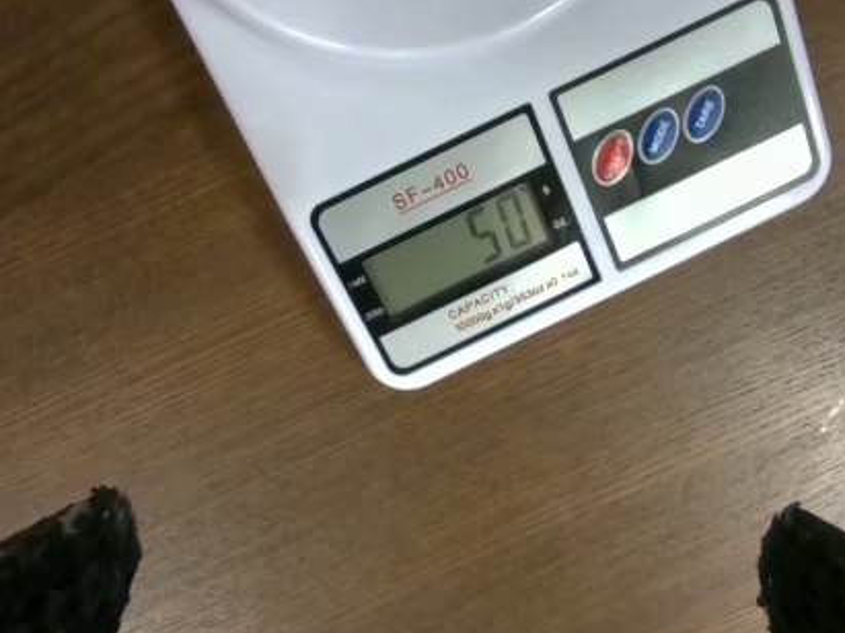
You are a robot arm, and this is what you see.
How far across, left or right, is the white scale at (527, 109) from the jaws?
1.8 cm to the right
Q: in the gripper's frame, how should the end effector translate to align with the grey display at (490, 233)?
0.9 cm to the right / 0.7 cm up
Quick check: fingertips to the grey display at (490, 233), along the approach axis, how far?
Roughly 10.8 cm
